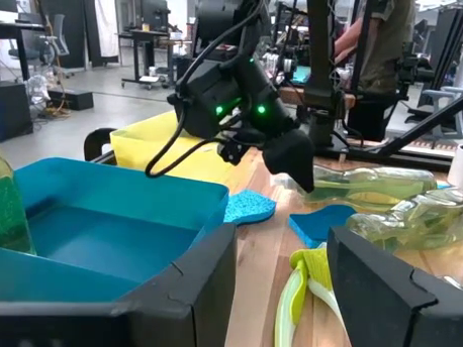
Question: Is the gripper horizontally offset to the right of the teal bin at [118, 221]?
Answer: yes

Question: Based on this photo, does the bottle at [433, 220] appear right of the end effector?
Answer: yes

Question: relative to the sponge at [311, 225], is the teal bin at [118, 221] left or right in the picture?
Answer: left

